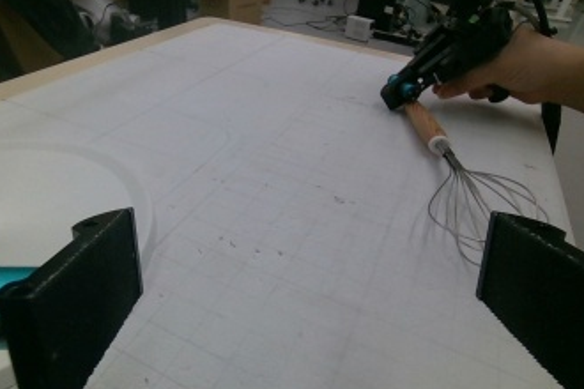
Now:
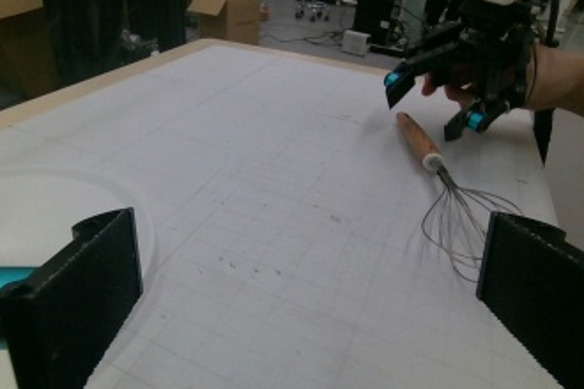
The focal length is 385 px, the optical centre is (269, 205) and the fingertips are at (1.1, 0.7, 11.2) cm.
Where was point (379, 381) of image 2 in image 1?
[383, 364]
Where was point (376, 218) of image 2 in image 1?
[380, 200]
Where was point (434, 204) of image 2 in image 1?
[440, 187]
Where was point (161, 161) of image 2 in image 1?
[160, 138]
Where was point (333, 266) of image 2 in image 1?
[336, 248]
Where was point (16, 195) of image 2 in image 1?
[9, 168]
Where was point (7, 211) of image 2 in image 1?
[0, 185]
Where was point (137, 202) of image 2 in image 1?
[134, 180]
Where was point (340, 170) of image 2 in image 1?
[344, 151]
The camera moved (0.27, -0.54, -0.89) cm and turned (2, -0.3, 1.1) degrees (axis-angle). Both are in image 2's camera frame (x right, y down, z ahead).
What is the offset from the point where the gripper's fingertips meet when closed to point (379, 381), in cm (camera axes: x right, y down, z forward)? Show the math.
In image 1: (383, 364)
Lens distortion: small
With the camera's turn undone = (383, 364) rotated by (-2, 0.3, -1.1) degrees = (390, 378)
Shift in x = 390 − 379 = 11 px
Pixels from centre = 390 − 269 = 121 px
Depth = (focal length × move right − pixels from centre × move ahead) / shift = (385 × 0.27 − 121 × (-0.89)) / 11 = (103.95 − (-107.69)) / 11 = 211.64 / 11 = 19.2 cm
Right of the camera = (x − centre x) × depth / focal length = (379 − 269) × 19.2 / 385 = 5.5 cm
Down from the camera = (y − centre y) × depth / focal length = (381 − 205) × 19.2 / 385 = 8.8 cm
Offset = (right, down, depth) − fingertips = (5.5, 8.8, 19.2) − (1.1, 0.7, 11.2) = (4.4, 8.1, 8.0) cm
Between the fingers? no
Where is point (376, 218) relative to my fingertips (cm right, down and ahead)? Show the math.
In image 1: (380, 200)
Lens distortion: small
With the camera's turn undone = (380, 200) rotated by (-2, 0.3, -1.1) degrees = (382, 211)
Shift in y = 211 − 218 = -7 px, too small to triangulate
Estimated depth ≈ 30.0 cm
Right of the camera = (x − centre x) × depth / focal length = (376 − 269) × 30.0 / 385 = 8.3 cm
Down from the camera = (y − centre y) × depth / focal length = (218 − 205) × 30.0 / 385 = 1.0 cm
Offset = (right, down, depth) − fingertips = (8.3, 1.0, 30.0) − (1.1, 0.7, 11.2) = (7.2, 0.3, 18.8) cm
Between the fingers? no
